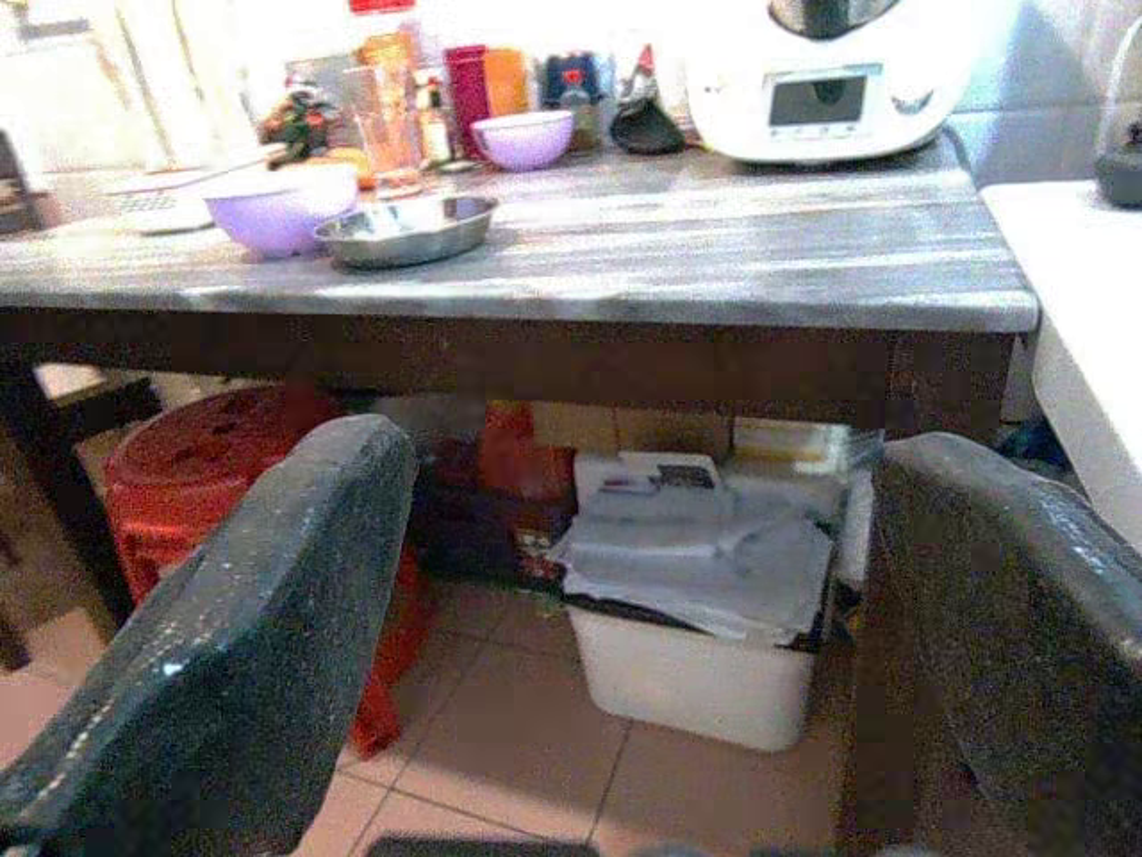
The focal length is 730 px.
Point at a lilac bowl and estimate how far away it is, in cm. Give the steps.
Pixel: (525, 141)
Edge pixels: (480, 148), (571, 134)
Size in pixels = √((571 − 480)² + (148 − 134)²) = 92 px
Actual size ≈ 12.1 cm
Distance from the camera = focal length × actual size / size in pixels = 730 × 12.1 / 92 = 96.0 cm
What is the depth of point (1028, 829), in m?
0.069
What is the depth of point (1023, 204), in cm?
56.8
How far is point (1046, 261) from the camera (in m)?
0.432
